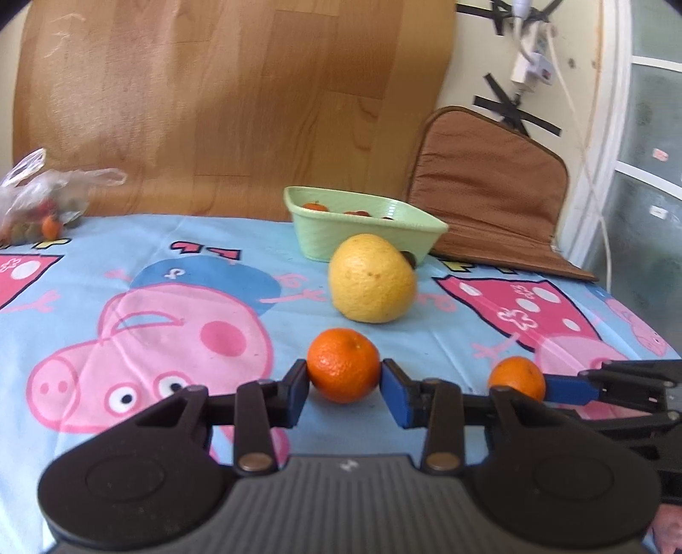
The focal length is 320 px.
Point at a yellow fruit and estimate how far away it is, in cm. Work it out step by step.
Location: (373, 283)
Edges: (328, 278), (415, 278)
Apparent size = 415 - 328 = 87 px
Physical size ≈ 6.0 cm
Depth = focal length · physical size / apparent size = 320 · 6.0 / 87 = 22.1 cm
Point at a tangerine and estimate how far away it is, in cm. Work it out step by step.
Location: (344, 364)
Edges: (338, 328), (349, 402)
Apparent size = √((349 - 338)² + (402 - 328)²) = 75 px
Physical size ≈ 3.4 cm
Depth = focal length · physical size / apparent size = 320 · 3.4 / 75 = 14.5 cm
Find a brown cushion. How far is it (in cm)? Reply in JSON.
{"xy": [495, 185], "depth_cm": 50.0}
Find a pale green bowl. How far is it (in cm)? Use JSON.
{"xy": [413, 229], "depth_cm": 30.4}
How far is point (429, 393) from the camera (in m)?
0.104
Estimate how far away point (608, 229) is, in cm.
50.7
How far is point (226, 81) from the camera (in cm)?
34.3
